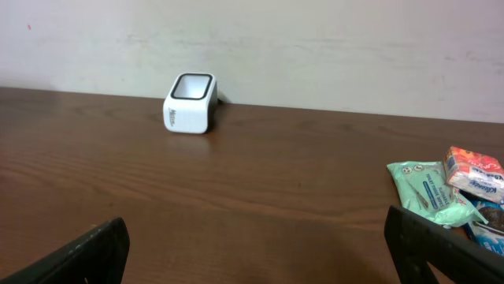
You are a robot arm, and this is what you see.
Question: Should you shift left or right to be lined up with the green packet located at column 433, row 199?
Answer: Easy: right.

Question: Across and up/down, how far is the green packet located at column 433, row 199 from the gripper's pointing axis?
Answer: Move 22.4 cm right and 12.3 cm down.

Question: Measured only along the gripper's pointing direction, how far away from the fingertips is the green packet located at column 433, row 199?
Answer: 18.2 cm ahead.

